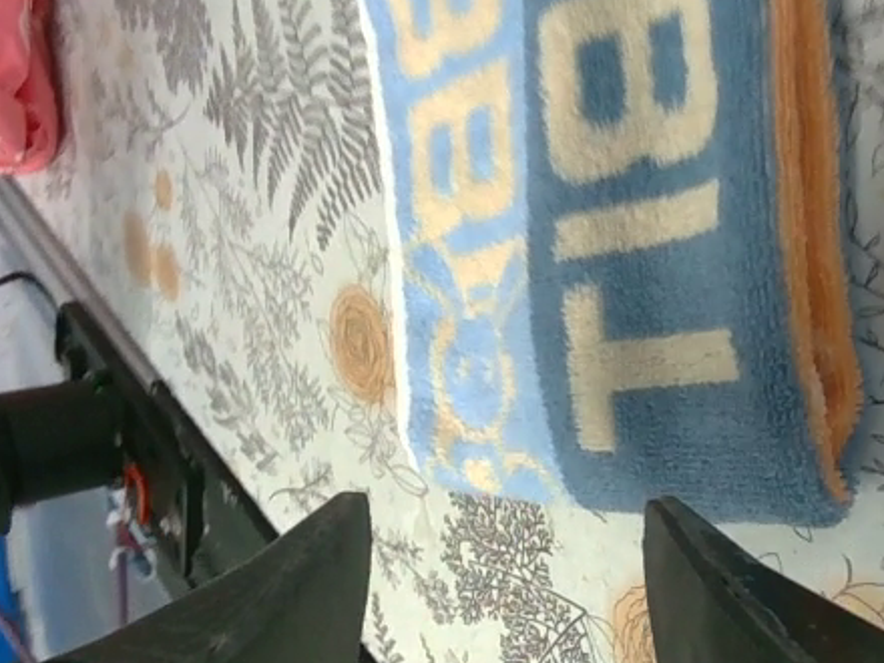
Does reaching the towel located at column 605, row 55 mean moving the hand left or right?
right
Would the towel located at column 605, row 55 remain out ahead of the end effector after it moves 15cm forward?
no
